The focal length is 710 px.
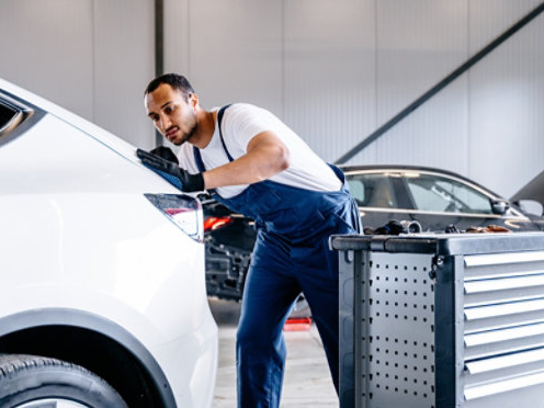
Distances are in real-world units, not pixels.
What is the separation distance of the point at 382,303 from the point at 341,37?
8550 millimetres

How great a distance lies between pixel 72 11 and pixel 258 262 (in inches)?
309

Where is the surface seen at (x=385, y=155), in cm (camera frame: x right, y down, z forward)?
(162, -70, 1013)

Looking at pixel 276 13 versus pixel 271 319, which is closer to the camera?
pixel 271 319

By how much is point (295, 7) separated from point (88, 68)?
3.05 m

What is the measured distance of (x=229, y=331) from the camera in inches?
216

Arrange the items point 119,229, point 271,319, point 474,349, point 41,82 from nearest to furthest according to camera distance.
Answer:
point 119,229, point 474,349, point 271,319, point 41,82

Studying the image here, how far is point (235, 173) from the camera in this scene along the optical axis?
217 cm

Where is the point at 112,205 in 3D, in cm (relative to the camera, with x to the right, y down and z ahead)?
(-38, 0, 167)

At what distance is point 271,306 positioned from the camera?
8.53 feet

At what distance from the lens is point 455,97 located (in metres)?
10.4

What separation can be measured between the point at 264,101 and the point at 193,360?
8.29 metres

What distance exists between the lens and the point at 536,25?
10.7m

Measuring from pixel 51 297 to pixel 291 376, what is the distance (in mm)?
2698

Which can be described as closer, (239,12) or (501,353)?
(501,353)

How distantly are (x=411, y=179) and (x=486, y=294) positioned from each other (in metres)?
3.93

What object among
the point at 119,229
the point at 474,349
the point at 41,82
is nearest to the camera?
the point at 119,229

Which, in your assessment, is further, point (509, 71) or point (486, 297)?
point (509, 71)

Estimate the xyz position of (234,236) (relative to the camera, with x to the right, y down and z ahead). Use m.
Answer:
(-0.29, 0.24, 5.31)

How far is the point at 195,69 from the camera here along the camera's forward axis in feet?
32.1

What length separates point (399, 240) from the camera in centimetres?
201

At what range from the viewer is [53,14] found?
9.40 m

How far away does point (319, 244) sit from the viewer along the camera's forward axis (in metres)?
2.46
